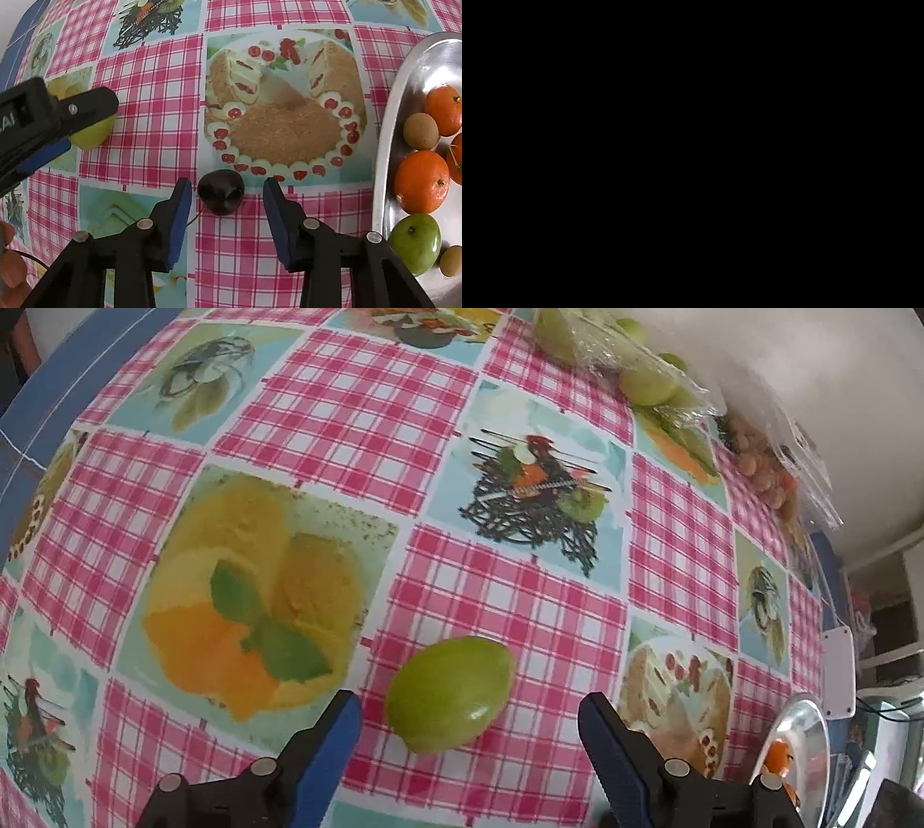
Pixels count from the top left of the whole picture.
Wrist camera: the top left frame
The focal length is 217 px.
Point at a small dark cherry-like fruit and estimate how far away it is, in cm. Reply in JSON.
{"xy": [221, 191], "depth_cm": 12.0}
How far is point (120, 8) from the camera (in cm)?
21.4
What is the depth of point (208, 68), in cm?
16.1
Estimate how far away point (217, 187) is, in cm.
12.1
